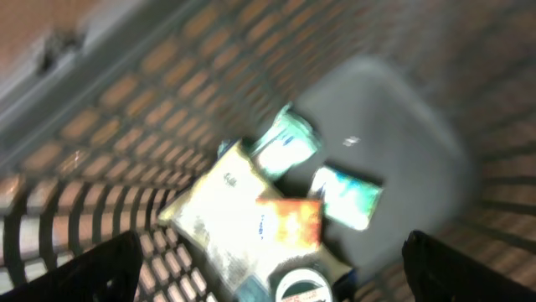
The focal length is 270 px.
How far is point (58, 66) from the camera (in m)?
0.149
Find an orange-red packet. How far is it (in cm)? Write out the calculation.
Location: (291, 216)
Endpoints: (259, 224), (320, 225)
Span in pixels = √((320 - 259)² + (225 - 224)²) = 61 px
Actual span ≈ 7.1 cm
Depth = focal length × actual span / span in pixels = 270 × 7.1 / 61 = 31.4 cm
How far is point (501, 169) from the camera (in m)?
0.277
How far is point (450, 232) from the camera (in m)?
0.295
